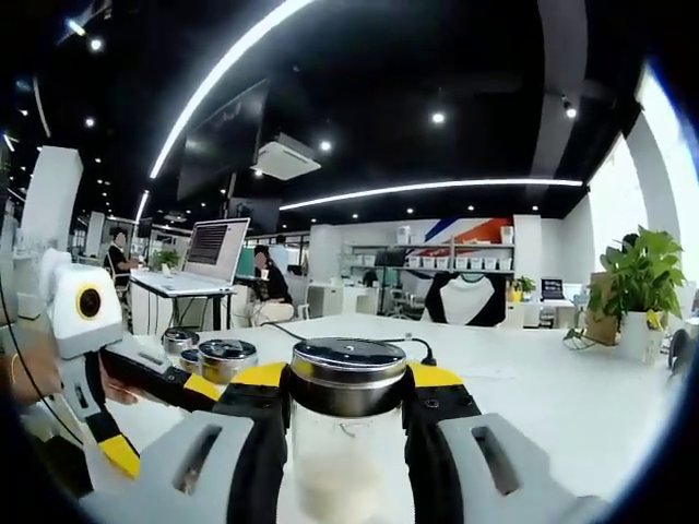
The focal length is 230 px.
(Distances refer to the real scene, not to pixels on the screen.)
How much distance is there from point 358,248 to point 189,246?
194.82 inches

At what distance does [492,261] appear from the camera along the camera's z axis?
4.124 metres

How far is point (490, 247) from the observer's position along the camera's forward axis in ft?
14.011

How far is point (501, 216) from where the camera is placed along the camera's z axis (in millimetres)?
4304

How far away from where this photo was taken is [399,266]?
13.283ft

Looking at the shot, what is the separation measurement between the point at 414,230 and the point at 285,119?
3911 mm

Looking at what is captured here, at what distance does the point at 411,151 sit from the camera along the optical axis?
3.172m

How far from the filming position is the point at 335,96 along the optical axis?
2.200m

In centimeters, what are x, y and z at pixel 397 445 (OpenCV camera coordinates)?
(5.8, 21.1, 19.8)

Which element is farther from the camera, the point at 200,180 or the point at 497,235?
the point at 497,235

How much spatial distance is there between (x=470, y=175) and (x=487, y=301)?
134.65 inches

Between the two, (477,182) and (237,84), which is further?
(477,182)

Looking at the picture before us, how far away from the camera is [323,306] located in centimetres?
356.5

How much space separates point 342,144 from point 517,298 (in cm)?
327.9

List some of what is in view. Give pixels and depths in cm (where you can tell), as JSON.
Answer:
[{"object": "laptop", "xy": [214, 252], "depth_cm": 75.3}, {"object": "powder", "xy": [339, 480]}, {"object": "potted plant", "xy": [638, 273]}]

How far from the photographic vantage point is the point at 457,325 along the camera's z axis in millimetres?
942

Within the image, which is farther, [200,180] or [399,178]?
[399,178]

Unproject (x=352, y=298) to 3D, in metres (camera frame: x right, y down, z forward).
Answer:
(0.095, 0.603, 3.747)
